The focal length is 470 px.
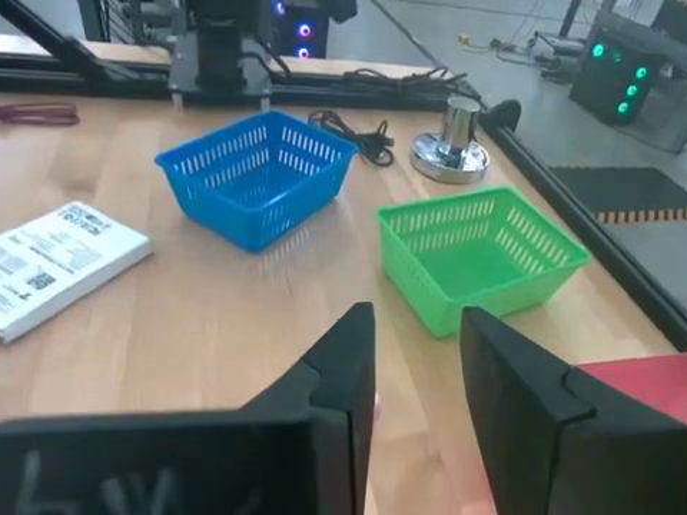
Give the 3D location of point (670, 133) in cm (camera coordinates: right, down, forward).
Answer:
(233.7, -88.6, 308.1)

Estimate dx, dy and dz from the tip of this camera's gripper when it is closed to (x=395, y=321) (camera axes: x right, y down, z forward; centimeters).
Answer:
(2.1, 3.3, 25.9)

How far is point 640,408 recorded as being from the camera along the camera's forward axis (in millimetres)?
60

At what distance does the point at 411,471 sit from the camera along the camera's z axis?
27.6 centimetres

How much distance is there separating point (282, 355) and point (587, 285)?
0.29 metres

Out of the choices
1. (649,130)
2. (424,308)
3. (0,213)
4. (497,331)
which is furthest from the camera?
(649,130)

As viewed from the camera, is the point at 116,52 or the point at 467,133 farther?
the point at 116,52

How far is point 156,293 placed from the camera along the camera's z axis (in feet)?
1.19

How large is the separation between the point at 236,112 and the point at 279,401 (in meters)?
0.60

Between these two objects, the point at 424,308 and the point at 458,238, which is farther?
the point at 458,238

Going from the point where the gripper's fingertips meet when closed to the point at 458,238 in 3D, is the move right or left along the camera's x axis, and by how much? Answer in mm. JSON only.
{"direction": "right", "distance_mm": 90}

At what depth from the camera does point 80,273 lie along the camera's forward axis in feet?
1.15

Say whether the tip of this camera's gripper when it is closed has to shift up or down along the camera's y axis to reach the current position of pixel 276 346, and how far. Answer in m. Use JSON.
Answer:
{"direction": "down", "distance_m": 0.046}

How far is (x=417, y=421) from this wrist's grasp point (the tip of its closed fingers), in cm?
21.6

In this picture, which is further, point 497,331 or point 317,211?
point 317,211

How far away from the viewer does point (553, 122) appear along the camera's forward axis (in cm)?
309.2

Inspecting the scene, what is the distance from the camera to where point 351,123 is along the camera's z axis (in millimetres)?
626

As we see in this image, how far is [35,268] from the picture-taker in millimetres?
349

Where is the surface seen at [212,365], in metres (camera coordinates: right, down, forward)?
(-0.087, 0.072, 0.320)

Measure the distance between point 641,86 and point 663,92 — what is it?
0.28m

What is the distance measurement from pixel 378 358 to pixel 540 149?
2771 mm

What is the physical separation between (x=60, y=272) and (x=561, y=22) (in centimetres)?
483.1

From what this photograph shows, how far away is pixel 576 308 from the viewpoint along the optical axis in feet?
1.31

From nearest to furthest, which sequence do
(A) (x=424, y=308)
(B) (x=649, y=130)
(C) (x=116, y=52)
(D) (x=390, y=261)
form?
(A) (x=424, y=308), (D) (x=390, y=261), (C) (x=116, y=52), (B) (x=649, y=130)

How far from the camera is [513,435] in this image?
7.2 cm

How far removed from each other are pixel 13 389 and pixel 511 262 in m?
0.39

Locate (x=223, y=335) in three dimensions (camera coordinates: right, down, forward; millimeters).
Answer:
(-84, 55, 339)
